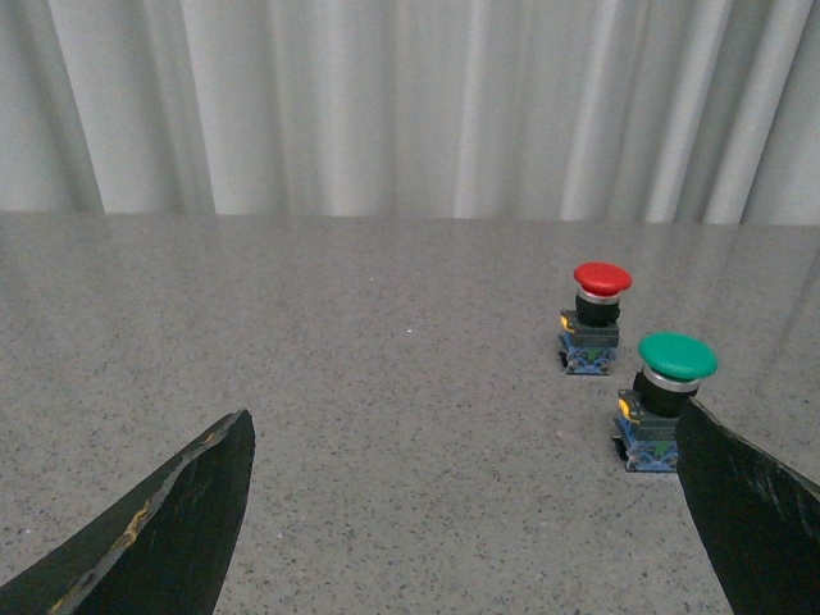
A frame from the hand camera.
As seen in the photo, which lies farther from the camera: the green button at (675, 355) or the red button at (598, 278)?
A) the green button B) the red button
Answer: B) the red button
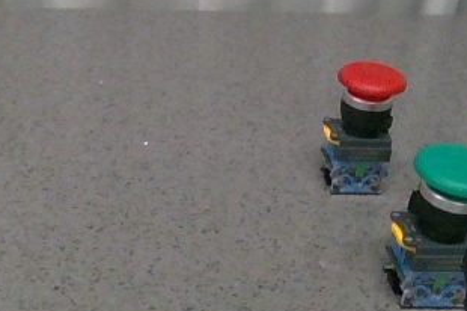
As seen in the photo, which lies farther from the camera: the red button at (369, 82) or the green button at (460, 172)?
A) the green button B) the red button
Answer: B) the red button
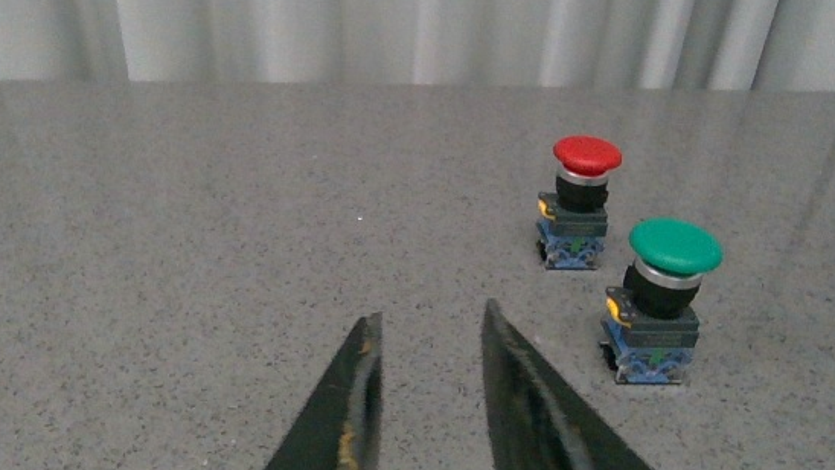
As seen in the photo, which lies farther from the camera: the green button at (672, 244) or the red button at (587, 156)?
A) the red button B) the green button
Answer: A) the red button
